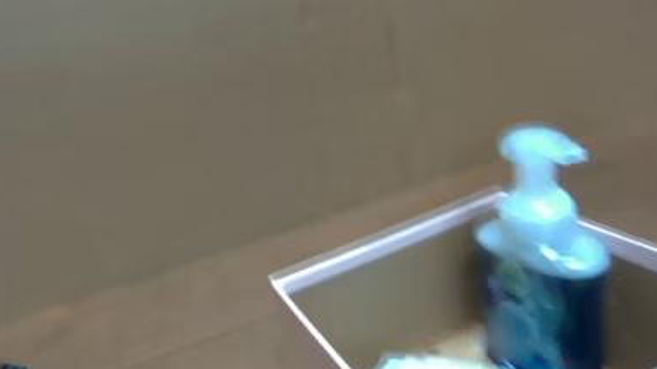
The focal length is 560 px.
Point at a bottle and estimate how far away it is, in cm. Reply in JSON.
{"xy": [542, 256], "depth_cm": 32.2}
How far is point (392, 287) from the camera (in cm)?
38.8
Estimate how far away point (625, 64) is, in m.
0.79
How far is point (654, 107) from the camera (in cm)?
77.4
